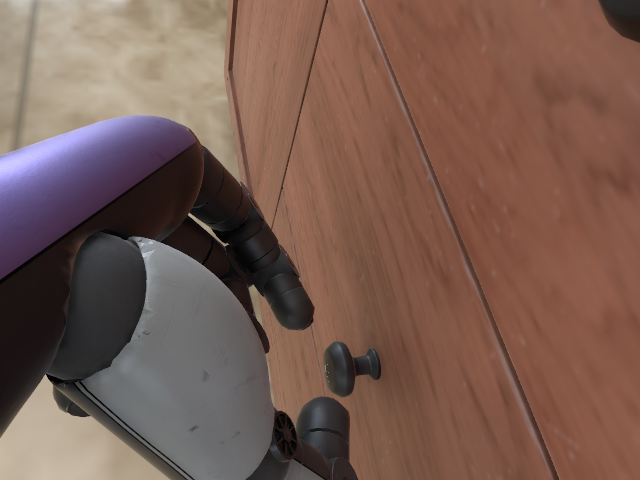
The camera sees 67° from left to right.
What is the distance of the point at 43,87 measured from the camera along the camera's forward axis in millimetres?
960

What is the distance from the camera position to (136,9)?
3.749 ft

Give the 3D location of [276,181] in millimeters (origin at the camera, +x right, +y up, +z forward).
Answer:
(-50, 68, 563)

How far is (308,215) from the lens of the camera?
44.1 cm

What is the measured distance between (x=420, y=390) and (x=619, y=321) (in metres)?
0.134

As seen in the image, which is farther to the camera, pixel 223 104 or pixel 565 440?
pixel 223 104

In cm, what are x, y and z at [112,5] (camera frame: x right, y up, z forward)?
(-48.2, 54.5, 113.2)

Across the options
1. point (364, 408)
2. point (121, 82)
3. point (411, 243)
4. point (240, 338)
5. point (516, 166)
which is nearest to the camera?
point (240, 338)

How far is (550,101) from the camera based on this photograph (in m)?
0.156

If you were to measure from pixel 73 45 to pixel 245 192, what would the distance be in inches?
38.48

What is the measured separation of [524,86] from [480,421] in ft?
0.439

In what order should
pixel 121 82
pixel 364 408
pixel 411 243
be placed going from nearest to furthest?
pixel 411 243, pixel 364 408, pixel 121 82

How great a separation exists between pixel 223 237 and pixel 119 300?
16.6cm

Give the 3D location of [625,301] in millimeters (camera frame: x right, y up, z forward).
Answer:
(84, -17, 134)

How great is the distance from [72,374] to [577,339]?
14.5cm

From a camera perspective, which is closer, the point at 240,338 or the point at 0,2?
the point at 240,338

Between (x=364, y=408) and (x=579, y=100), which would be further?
(x=364, y=408)

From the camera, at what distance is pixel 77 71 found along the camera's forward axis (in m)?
1.002

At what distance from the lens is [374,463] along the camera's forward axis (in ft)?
1.060

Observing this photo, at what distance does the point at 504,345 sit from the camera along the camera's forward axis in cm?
19.0

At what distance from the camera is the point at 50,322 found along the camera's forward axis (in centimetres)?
10.4

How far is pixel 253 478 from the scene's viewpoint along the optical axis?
159 millimetres

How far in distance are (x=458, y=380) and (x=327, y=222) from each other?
0.194 m
